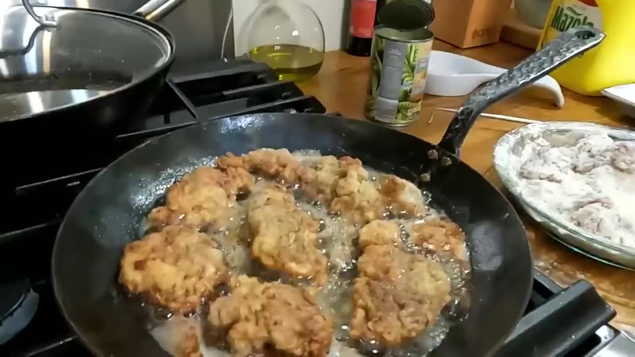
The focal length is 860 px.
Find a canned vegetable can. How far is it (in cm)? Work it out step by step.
Location: (397, 74)
Edge pixels: (389, 125), (405, 31)
Apparent size = √((405 − 389)² + (125 − 31)²) = 95 px
True size ≈ 9.7 cm
Distance = focal length × true size ÷ apparent size = 860 × 9.7 ÷ 95 = 87.8 cm
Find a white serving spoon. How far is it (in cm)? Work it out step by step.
Location: (471, 76)
Edge pixels: (428, 70), (561, 90)
Apparent size = √((561 − 428)² + (90 − 70)²) = 134 px
True size ≈ 15.5 cm
Distance = focal length × true size ÷ apparent size = 860 × 15.5 ÷ 134 = 99.5 cm
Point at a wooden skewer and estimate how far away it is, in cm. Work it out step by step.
Location: (496, 117)
Edge pixels: (435, 109), (539, 122)
Apparent size = √((539 − 435)² + (122 − 109)²) = 105 px
True size ≈ 11.6 cm
Distance = focal length × true size ÷ apparent size = 860 × 11.6 ÷ 105 = 95.0 cm
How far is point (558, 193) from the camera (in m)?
0.806
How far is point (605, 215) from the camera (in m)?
0.775
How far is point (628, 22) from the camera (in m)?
0.939
